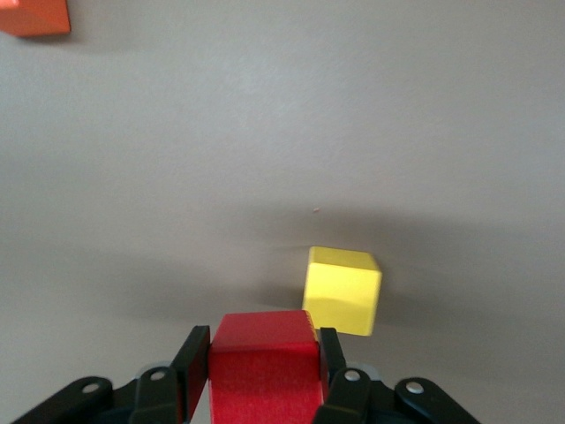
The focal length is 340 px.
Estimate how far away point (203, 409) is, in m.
0.32
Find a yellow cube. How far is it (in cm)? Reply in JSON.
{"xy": [342, 287], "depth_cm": 24.2}
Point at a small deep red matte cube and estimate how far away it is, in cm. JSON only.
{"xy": [263, 355], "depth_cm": 14.5}
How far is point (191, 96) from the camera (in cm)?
27.4
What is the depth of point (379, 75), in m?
0.26
